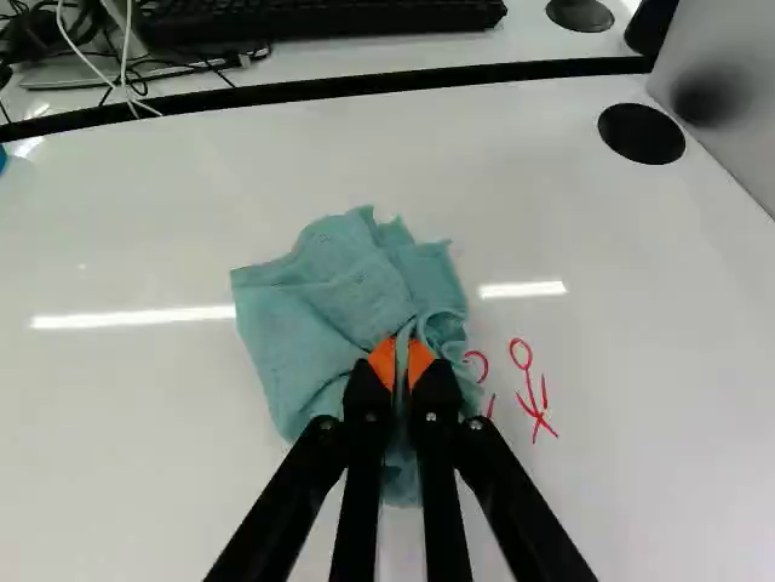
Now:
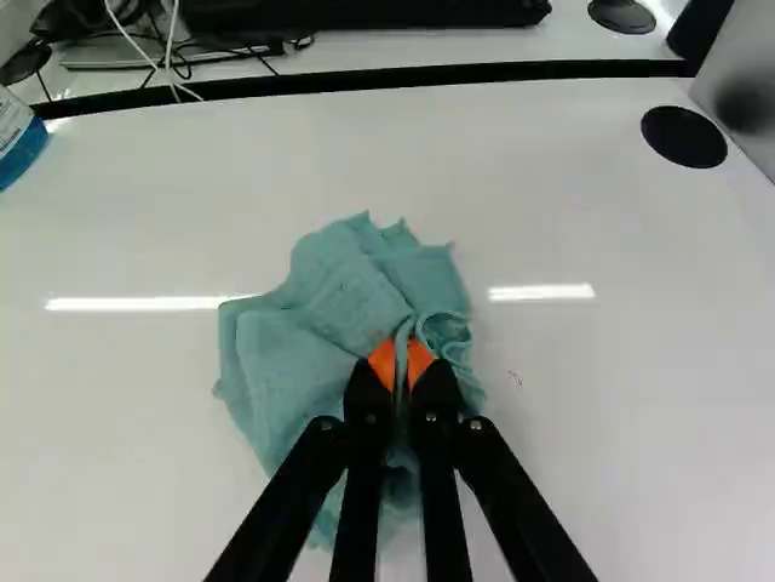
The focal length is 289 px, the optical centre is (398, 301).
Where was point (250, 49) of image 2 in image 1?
[206, 62]
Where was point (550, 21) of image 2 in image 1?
[507, 23]
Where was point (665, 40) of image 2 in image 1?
[622, 37]
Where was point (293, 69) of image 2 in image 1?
[251, 81]
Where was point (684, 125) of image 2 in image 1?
[642, 122]
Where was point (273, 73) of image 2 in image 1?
[230, 85]
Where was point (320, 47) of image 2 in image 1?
[278, 58]
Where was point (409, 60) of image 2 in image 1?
[369, 67]
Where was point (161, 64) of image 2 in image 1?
[118, 82]
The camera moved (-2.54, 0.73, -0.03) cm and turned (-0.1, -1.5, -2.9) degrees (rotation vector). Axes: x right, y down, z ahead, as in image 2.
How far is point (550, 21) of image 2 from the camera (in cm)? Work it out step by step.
In image 1: (507, 23)
Lens distortion: too large to triangulate
Depth ≈ 36.4 cm
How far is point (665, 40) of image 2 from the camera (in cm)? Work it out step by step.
In image 1: (622, 37)
Lens distortion: too large to triangulate
Depth ≈ 34.7 cm
